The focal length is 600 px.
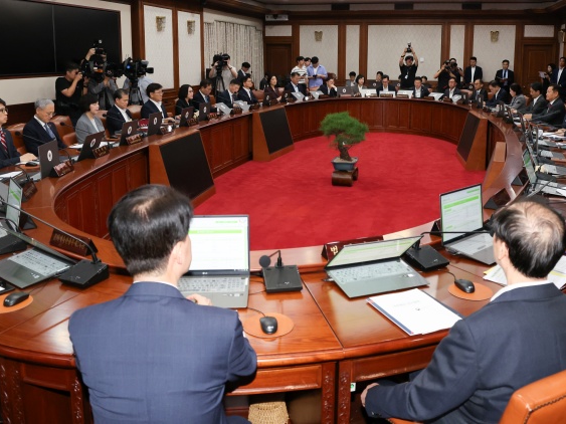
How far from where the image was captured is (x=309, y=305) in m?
2.21

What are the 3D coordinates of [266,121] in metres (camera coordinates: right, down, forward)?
(-0.22, -1.29, 8.59)

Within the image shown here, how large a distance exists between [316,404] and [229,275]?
0.61m

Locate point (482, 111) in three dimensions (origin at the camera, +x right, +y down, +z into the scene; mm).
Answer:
(2969, -1508, 8864)

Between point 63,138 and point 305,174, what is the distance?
3.03 metres

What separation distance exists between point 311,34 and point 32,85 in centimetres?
922

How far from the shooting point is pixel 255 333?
2011 millimetres

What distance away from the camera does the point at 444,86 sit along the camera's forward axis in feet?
43.5

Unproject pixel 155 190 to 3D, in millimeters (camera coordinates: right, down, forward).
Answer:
(-330, -56, 1585)

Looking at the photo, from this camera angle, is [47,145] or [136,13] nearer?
[47,145]

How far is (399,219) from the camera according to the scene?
5.70m

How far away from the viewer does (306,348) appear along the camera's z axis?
190 centimetres

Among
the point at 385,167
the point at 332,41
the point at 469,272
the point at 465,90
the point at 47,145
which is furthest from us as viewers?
the point at 332,41

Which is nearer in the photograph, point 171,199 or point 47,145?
point 171,199

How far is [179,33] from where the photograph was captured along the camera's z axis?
433 inches

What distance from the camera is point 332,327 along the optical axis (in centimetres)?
204

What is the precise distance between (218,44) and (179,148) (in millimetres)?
7421

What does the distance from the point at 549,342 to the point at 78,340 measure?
1.11 m

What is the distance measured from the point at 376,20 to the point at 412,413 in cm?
1483

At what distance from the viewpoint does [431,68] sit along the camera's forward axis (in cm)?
1526

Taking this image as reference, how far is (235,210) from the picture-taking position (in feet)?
19.9

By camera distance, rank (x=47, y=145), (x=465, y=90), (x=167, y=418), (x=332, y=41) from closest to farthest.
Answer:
(x=167, y=418)
(x=47, y=145)
(x=465, y=90)
(x=332, y=41)

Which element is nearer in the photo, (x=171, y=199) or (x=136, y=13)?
(x=171, y=199)
